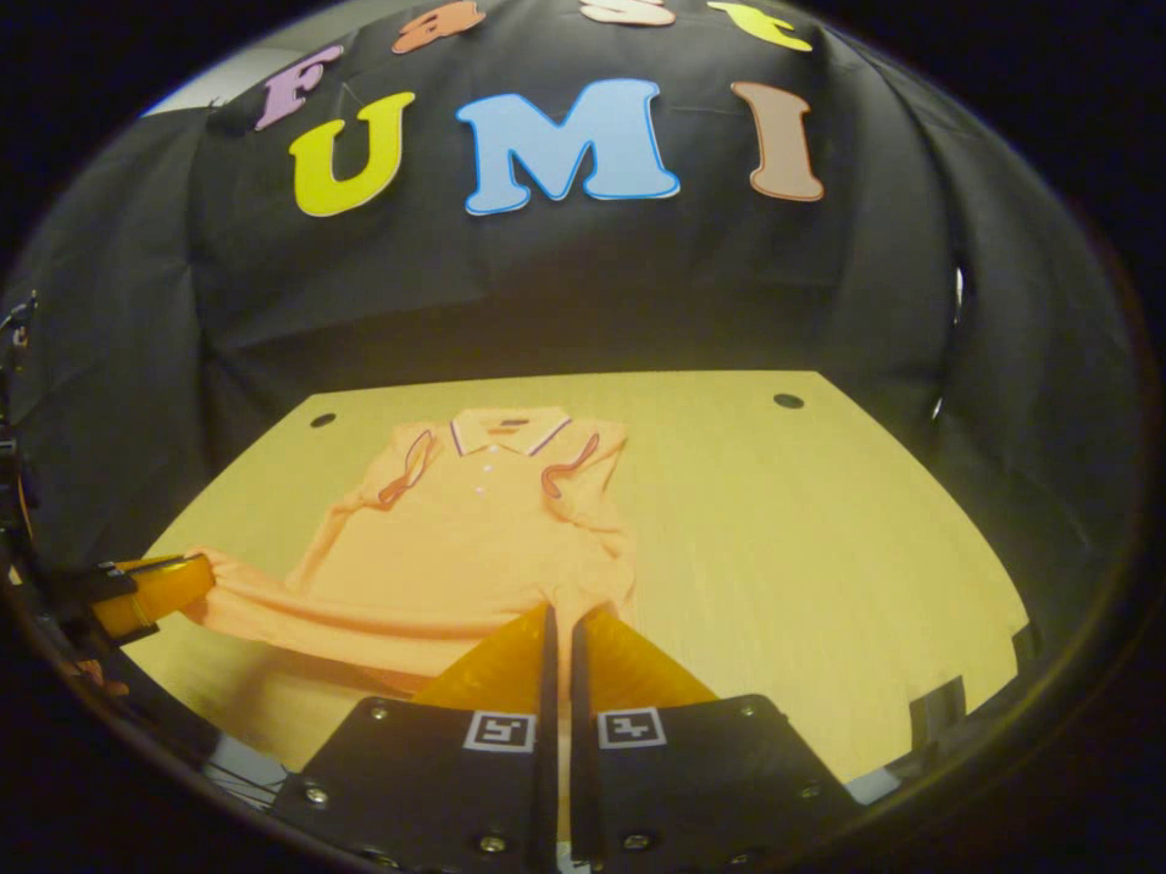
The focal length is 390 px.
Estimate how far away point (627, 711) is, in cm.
6.7
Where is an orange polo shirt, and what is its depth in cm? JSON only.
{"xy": [475, 534], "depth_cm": 38.2}
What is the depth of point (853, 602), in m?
0.246
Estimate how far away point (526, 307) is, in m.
0.641
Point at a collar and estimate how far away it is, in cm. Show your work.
Position in the image: (534, 421)
Edge pixels: (451, 431), (559, 431)
Apparent span = 559 - 451 = 108 px
Actual span ~ 15.8 cm
Distance from the camera = focal length * actual span / apparent span = 390 * 15.8 / 108 = 57.1 cm
